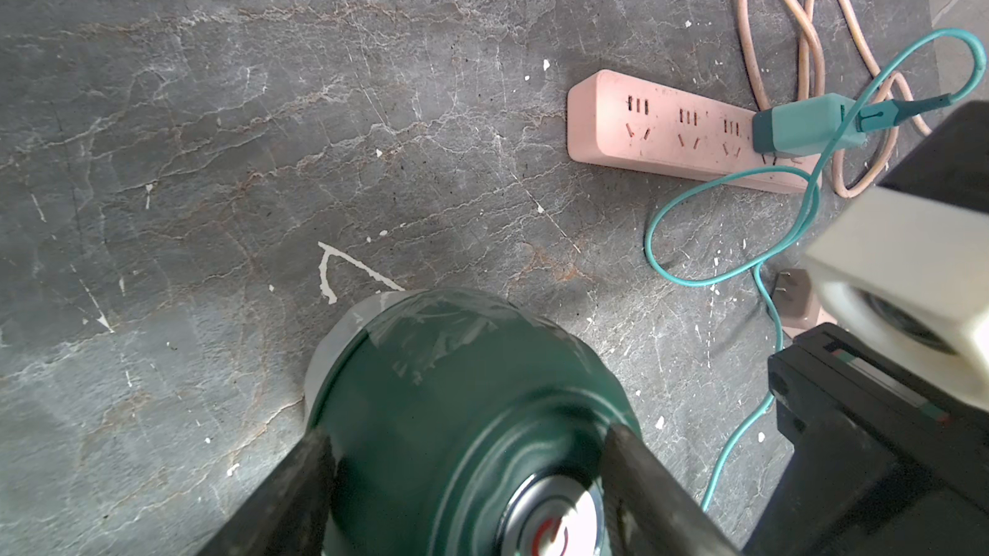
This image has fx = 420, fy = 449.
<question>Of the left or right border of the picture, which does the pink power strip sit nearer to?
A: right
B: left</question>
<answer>A</answer>
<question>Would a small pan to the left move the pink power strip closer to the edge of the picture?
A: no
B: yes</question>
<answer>B</answer>
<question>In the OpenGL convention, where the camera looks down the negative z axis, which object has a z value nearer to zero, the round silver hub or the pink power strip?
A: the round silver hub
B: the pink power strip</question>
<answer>A</answer>
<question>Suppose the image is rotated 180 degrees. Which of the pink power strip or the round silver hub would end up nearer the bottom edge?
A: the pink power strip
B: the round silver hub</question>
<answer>A</answer>
